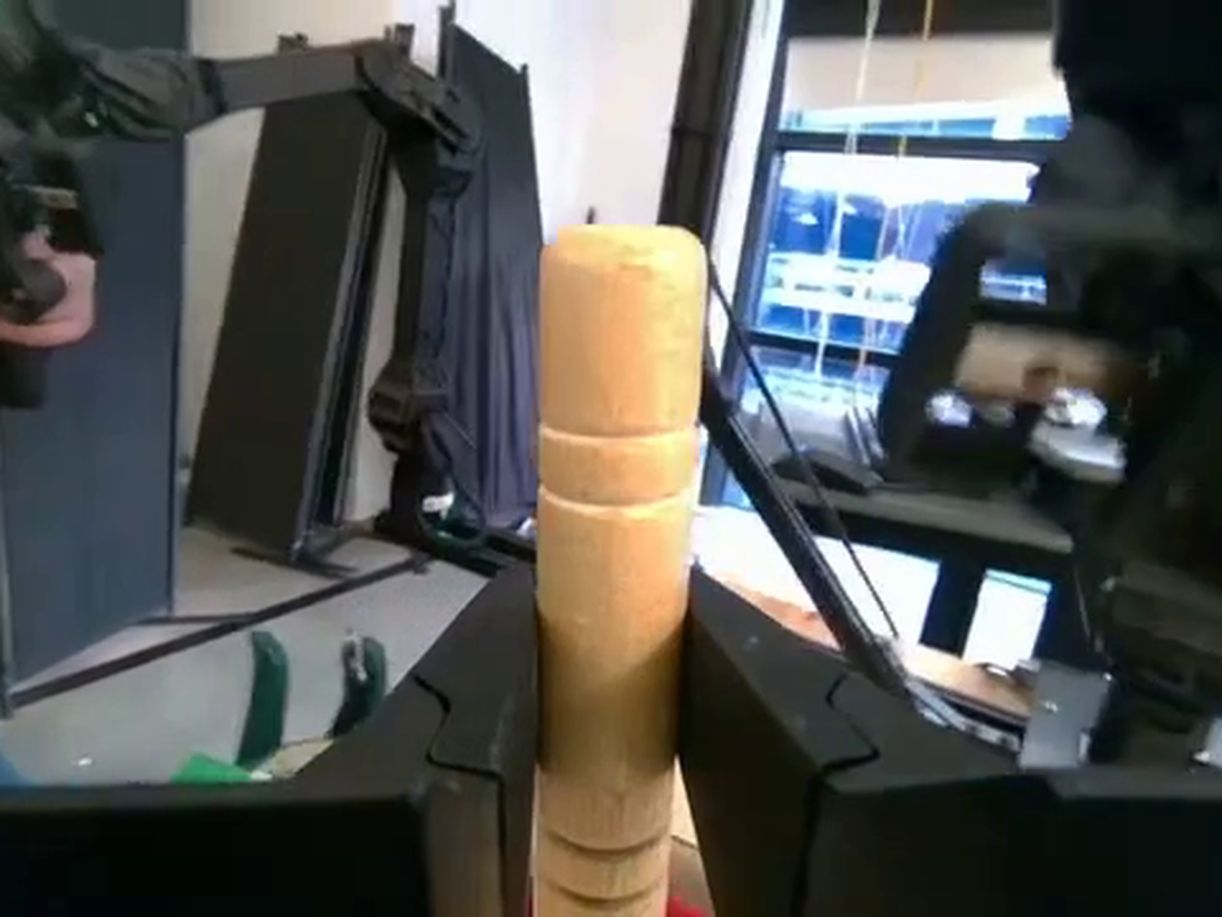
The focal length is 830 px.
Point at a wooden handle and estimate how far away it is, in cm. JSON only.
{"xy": [622, 271], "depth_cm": 8.0}
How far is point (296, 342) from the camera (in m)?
2.71
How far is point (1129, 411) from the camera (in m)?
0.15
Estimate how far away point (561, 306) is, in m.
0.08
